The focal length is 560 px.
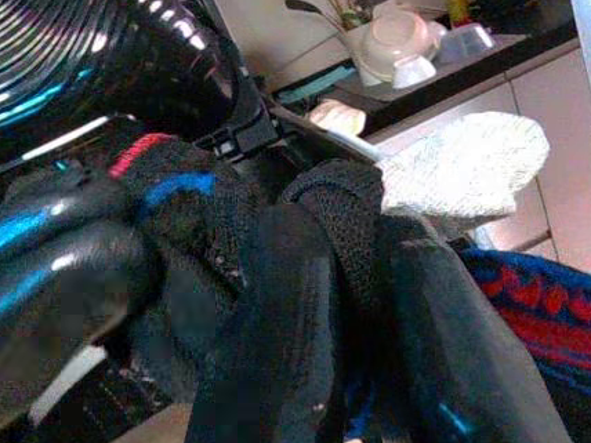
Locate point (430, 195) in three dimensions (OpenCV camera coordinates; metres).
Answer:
(0.025, -0.005, 0.105)

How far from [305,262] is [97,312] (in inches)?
2.23

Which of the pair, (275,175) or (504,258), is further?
(275,175)

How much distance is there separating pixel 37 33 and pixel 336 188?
0.538 metres

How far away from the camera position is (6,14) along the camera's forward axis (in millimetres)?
522

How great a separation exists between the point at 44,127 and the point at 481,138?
0.545 metres

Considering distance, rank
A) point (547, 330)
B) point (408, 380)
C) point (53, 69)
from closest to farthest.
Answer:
point (408, 380)
point (547, 330)
point (53, 69)

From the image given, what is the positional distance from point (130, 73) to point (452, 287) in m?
0.577

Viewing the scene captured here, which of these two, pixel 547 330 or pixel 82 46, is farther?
pixel 82 46

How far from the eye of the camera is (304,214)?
0.086 m

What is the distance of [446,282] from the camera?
7.0 cm

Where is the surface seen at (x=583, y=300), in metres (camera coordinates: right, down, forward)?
(0.052, 0.014, 0.100)

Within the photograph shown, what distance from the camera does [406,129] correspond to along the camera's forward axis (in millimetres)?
1002

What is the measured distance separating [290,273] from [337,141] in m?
0.483

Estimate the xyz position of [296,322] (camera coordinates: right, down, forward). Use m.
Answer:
(0.000, 0.011, 0.065)

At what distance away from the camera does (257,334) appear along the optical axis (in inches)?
2.54

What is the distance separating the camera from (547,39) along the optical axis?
0.976m

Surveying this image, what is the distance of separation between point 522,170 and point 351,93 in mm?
1112

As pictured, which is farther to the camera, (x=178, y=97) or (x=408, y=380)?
(x=178, y=97)

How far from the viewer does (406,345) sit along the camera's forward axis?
0.218 ft

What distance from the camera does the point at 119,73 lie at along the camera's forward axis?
1.897ft

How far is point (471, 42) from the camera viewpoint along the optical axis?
1049 millimetres

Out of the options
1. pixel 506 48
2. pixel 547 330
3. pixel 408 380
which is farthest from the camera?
pixel 506 48
